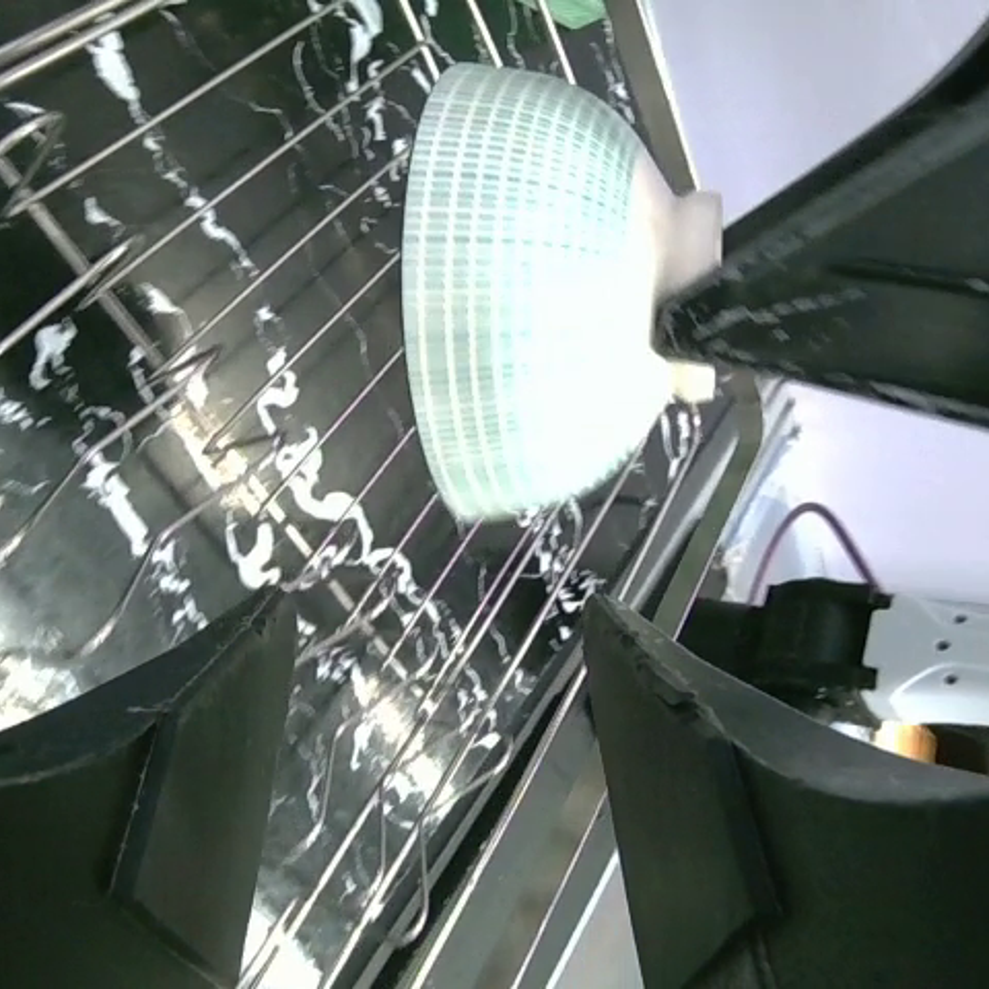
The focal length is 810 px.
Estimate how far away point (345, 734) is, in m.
0.36
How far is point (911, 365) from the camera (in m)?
0.15
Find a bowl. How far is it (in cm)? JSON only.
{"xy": [522, 289], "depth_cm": 15.6}
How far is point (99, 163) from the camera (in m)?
0.27
